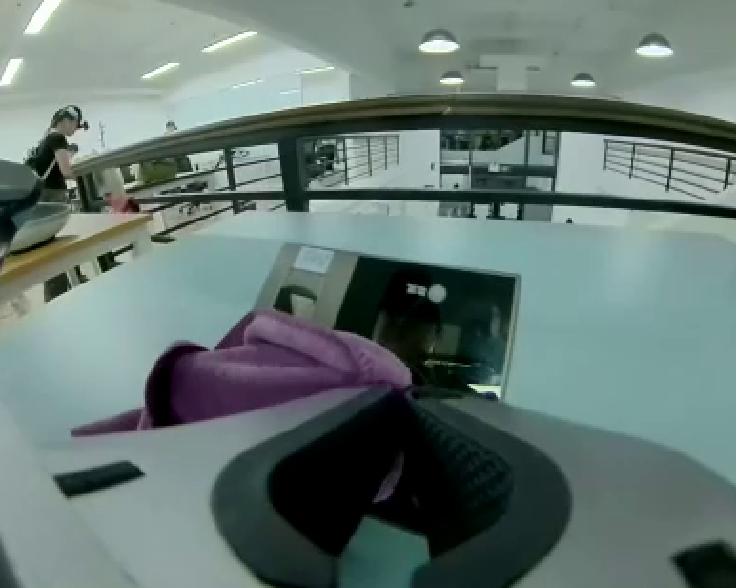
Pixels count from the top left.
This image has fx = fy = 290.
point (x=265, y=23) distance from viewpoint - 209.5 cm
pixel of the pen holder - not in view
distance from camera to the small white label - 18.5 cm
